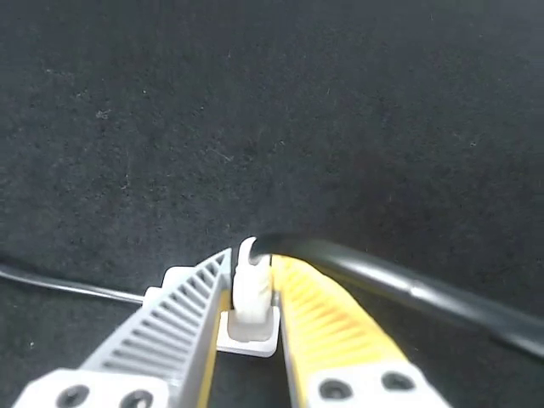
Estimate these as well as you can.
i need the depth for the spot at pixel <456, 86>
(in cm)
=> 25.0 cm
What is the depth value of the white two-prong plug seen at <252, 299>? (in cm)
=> 11.5 cm
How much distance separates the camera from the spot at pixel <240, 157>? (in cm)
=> 20.4 cm
